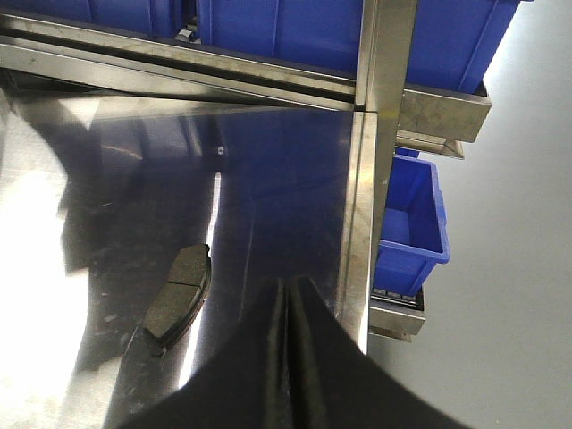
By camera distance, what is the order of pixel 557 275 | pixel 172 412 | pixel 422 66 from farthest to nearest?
pixel 557 275 > pixel 422 66 > pixel 172 412

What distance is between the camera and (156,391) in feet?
1.080

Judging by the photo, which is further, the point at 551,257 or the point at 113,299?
the point at 551,257

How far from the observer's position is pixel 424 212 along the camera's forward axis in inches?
46.45

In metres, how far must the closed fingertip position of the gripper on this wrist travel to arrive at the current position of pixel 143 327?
0.274

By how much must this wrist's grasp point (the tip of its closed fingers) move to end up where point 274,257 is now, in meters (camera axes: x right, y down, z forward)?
(-0.009, 0.027, 0.307)

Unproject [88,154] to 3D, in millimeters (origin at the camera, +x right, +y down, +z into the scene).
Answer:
(-250, -57, 565)

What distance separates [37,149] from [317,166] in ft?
1.183

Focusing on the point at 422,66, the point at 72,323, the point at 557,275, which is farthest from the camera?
the point at 557,275

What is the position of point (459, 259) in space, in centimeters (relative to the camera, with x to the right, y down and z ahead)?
(58.4, 20.2, 147.2)

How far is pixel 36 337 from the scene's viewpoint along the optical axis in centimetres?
36.3

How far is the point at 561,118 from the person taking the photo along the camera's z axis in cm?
211.5

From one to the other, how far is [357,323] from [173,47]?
0.504 m

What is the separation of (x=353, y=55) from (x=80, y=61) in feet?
1.356

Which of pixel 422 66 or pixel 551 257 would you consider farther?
pixel 551 257

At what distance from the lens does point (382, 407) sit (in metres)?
0.062

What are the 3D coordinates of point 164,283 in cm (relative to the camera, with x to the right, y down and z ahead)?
(-10.6, 7.5, 38.9)

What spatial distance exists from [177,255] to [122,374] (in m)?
0.123

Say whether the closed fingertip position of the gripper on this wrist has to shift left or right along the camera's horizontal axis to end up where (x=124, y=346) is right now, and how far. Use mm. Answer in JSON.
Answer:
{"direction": "left", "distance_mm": 128}

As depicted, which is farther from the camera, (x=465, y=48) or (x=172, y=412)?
(x=465, y=48)

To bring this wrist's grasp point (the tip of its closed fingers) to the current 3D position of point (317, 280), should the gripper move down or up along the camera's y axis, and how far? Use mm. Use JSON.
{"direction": "down", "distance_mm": 45}

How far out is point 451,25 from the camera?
62.8 cm

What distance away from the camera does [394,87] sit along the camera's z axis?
59.9cm

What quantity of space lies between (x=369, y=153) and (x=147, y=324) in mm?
336

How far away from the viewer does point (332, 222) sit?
46.5cm

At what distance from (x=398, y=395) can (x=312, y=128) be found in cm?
55.4

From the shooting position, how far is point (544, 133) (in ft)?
6.638
